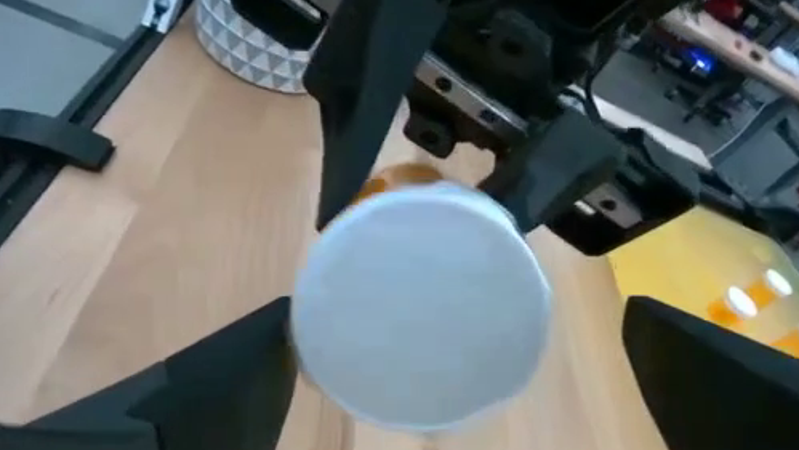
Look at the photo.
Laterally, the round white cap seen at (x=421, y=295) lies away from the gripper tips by 9 millimeters to the left.
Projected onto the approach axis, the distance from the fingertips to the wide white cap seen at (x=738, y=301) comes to 265 millimeters.
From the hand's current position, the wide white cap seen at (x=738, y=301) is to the right.
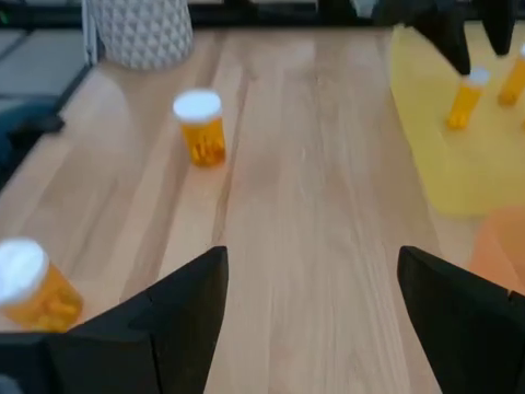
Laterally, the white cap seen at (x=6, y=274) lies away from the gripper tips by 179 millimeters to the left.
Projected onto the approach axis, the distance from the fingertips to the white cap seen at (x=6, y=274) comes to 91 millimeters.
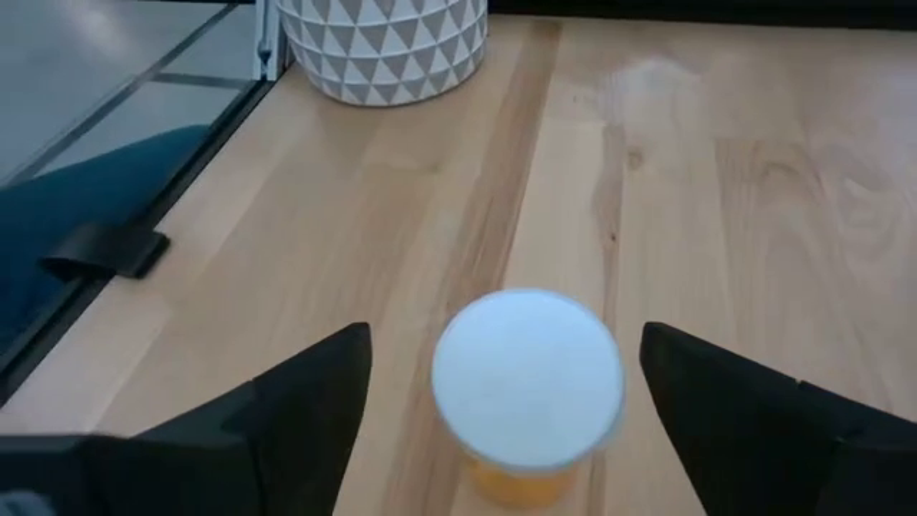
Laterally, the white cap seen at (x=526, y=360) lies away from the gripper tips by 5 millimeters to the right.
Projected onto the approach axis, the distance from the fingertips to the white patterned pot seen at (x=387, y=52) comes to 183 millimeters.
